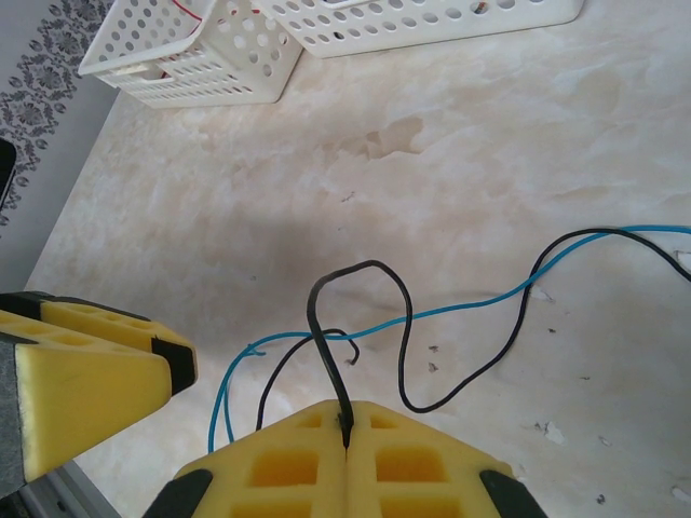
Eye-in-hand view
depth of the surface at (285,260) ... 0.273 metres
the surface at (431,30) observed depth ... 0.248 metres
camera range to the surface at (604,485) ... 0.142 metres
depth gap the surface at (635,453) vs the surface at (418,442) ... 0.068 metres
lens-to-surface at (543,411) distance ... 0.160 metres
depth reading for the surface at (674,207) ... 0.158 metres
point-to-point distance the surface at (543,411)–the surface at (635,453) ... 0.030 metres
